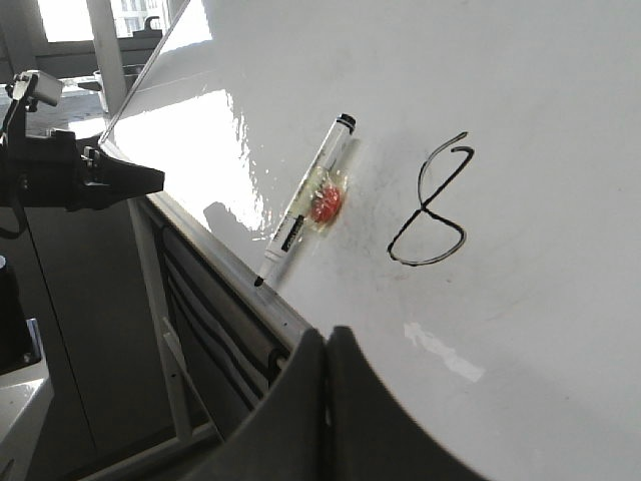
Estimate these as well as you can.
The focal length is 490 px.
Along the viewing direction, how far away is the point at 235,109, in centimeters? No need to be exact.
55 cm, roughly.
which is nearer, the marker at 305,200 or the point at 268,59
Going with the marker at 305,200.
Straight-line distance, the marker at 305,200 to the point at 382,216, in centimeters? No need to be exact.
Around 6 cm, point to point.
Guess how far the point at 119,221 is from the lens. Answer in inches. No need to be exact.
Approximately 39 in.
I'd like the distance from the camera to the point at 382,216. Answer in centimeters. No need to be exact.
About 32 cm from the camera.
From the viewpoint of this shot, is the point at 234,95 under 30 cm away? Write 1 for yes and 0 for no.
0
